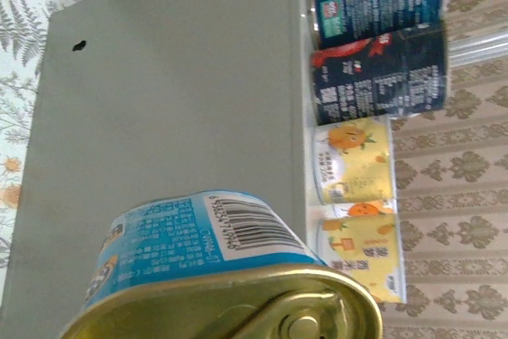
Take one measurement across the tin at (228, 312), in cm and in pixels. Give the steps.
True span ≈ 5.2 cm
Opposite edges: (84, 312), (378, 312)
Apparent span = 378 − 84 = 294 px
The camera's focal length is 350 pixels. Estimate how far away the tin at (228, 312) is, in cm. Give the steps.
Depth = focal length × true span / apparent span = 350 × 5.2 / 294 = 6.2 cm
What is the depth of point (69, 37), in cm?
45.4
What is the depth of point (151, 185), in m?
0.335
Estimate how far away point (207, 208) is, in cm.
9.1
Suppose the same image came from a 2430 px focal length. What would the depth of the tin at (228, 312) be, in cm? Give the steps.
Depth = focal length × true span / apparent span = 2430 × 5.2 / 294 = 43.0 cm
